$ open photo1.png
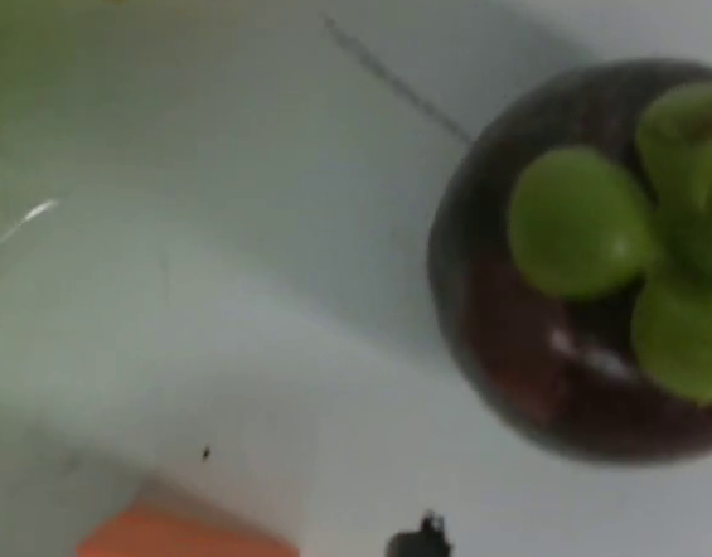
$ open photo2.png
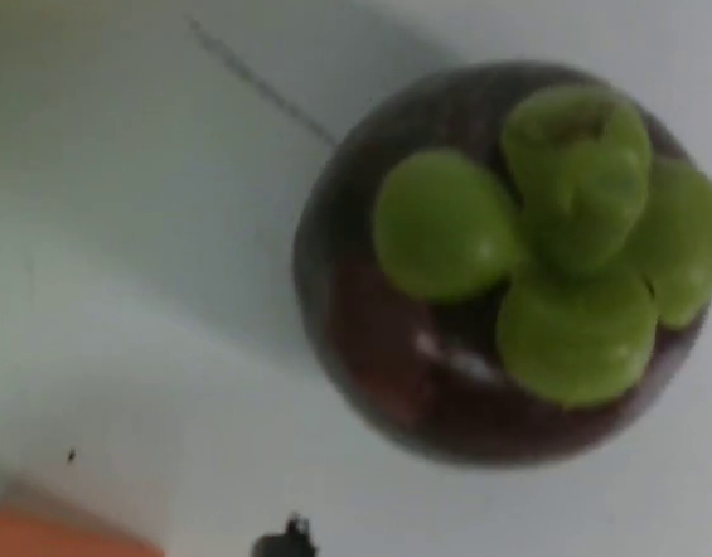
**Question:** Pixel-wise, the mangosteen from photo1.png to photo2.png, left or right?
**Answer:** Left.

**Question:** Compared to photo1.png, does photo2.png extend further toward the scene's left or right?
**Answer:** Right.

